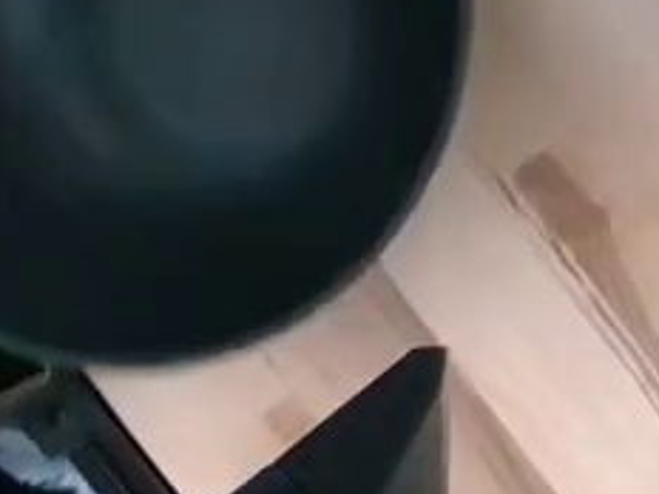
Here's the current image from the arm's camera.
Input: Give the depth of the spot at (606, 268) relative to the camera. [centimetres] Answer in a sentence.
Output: Its depth is about 24.0 cm.
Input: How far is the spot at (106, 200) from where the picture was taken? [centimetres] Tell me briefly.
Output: Close to 24.2 cm.
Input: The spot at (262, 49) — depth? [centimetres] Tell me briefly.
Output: 23.9 cm or so.
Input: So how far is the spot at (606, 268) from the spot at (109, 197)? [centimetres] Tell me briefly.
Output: Straight line: 12.9 cm.
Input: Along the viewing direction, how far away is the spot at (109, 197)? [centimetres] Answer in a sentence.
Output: It's roughly 24.3 cm from the lens.
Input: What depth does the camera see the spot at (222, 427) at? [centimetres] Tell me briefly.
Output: Depth: 28.2 cm.
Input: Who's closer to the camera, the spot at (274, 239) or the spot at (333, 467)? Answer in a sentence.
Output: The spot at (333, 467) is closest.
